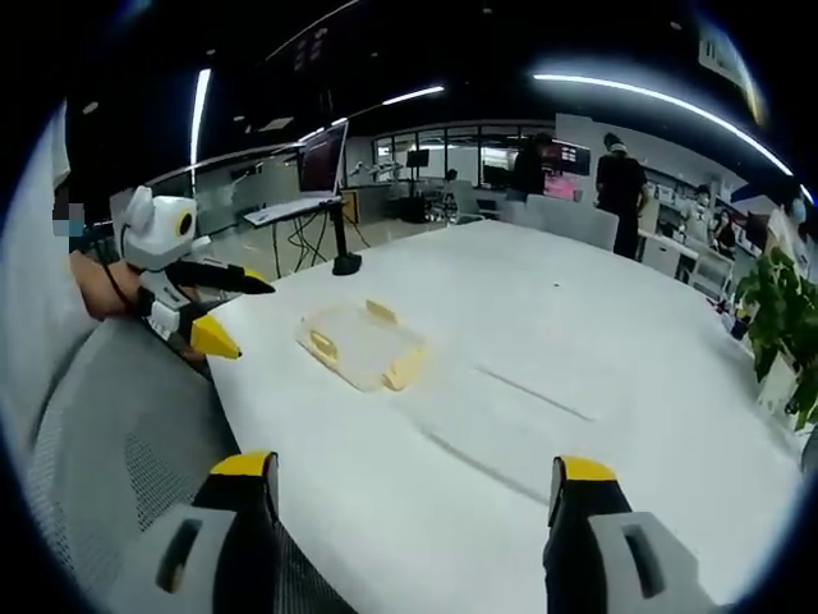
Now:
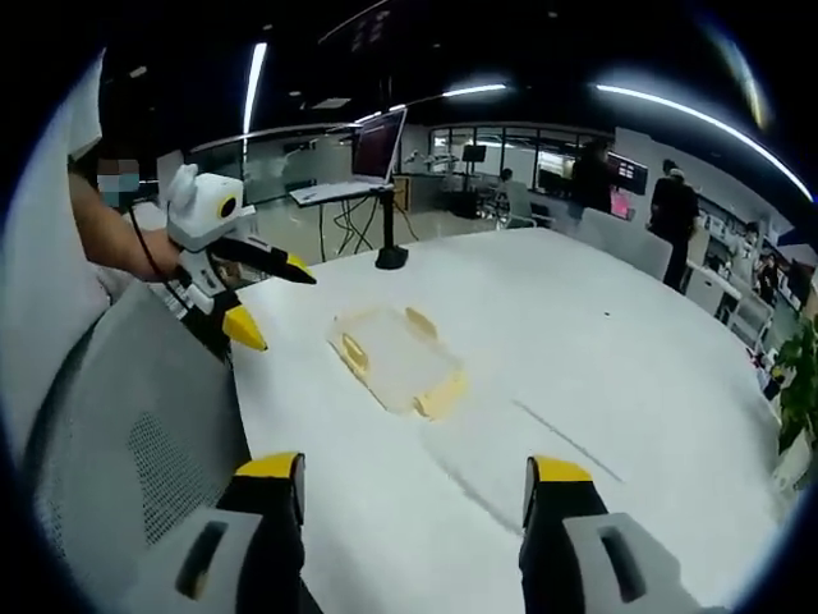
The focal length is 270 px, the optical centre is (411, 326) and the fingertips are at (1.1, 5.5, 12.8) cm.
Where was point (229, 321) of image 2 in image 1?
[197, 331]
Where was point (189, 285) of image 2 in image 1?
[153, 303]
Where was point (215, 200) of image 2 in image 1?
[173, 216]
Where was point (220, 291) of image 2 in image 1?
[184, 303]
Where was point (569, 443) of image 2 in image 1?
[539, 398]
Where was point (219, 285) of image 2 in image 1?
[183, 299]
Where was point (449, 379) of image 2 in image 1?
[413, 353]
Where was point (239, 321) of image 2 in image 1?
[209, 330]
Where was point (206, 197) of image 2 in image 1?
[164, 215]
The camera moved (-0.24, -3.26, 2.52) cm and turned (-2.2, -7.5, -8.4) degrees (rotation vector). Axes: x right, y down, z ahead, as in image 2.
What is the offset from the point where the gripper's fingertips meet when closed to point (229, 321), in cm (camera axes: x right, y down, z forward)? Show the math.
Same point in image 1: (197, 331)
Lens distortion: too large to triangulate
Depth by eye: about 20.1 cm
Right of the camera: about -16.2 cm
Down from the camera: about -0.4 cm
From the fingertips = (right, down, depth) - fingertips = (-16.2, -0.4, 20.1) - (1.1, 5.5, 12.8) = (-17.3, -5.9, 7.3) cm
Would the fingertips close on that exact spot? no
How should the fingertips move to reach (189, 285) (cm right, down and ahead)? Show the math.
Same point in image 1: (153, 303)
Lens distortion: too large to triangulate
Depth by eye: about 18.8 cm
Right of the camera: about -20.8 cm
Down from the camera: about -3.8 cm
From the fingertips = (right, down, depth) - fingertips = (-20.8, -3.8, 18.8) - (1.1, 5.5, 12.8) = (-21.9, -9.3, 6.0) cm
Would the fingertips close on that exact spot? no
